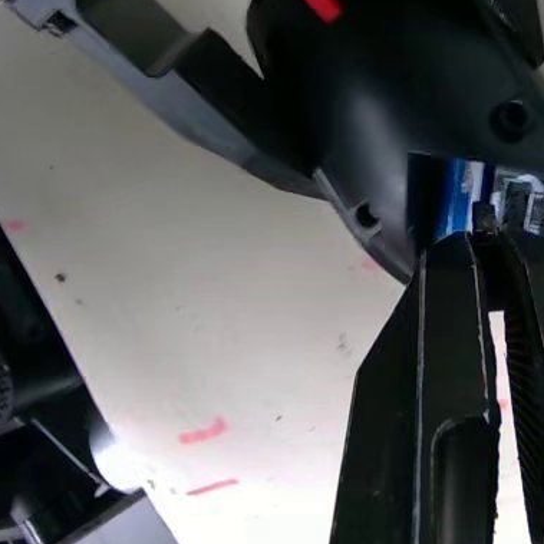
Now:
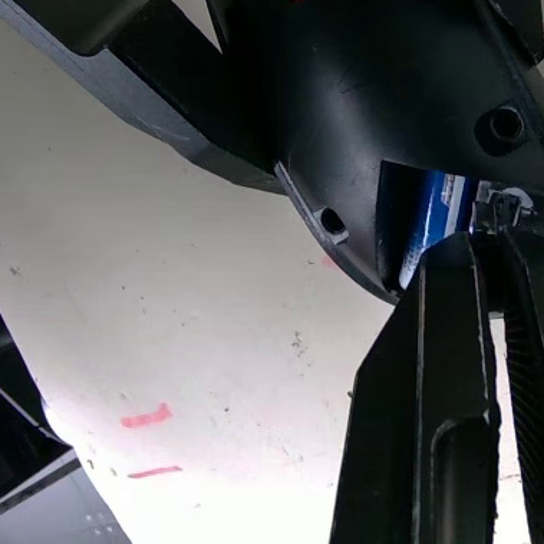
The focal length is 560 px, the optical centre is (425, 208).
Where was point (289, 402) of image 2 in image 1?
[337, 405]
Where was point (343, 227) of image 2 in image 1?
[377, 219]
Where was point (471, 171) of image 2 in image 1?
[488, 158]
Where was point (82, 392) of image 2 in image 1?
[143, 412]
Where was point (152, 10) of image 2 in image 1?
[212, 43]
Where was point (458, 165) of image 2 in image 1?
[476, 153]
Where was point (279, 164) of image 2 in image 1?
[317, 170]
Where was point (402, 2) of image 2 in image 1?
[423, 18]
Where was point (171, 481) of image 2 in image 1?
[228, 495]
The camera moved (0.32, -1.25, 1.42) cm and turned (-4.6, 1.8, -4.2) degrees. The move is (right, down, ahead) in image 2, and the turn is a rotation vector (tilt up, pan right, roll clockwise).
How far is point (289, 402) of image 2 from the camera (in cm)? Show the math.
In image 1: (337, 405)
Lens distortion: small
Corrected for the turn = (337, 405) rotated by (4.6, -1.8, 4.2) degrees = (309, 349)
Shift in y = 349 - 402 = -53 px
Pixels from centre = 349 - 208 = 141 px
Depth = (focal length × move down - pixels from centre × move ahead) / shift = (560 × (-1.25) - 141 × 1.42) / (-53) = (-700 - 200.22) / (-53) = -900.22 / (-53) = 17.0 cm
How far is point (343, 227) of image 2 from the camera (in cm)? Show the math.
In image 1: (377, 219)
Lens distortion: small
Corrected for the turn = (377, 219) rotated by (4.6, -1.8, 4.2) degrees = (360, 170)
Shift in y = 170 - 227 = -57 px
Pixels from centre = 170 - 208 = -38 px
Depth = (focal length × move down - pixels from centre × move ahead) / shift = (560 × (-1.25) - (-38) × 1.42) / (-57) = (-700 - (-53.96)) / (-57) = -646.04 / (-57) = 11.3 cm
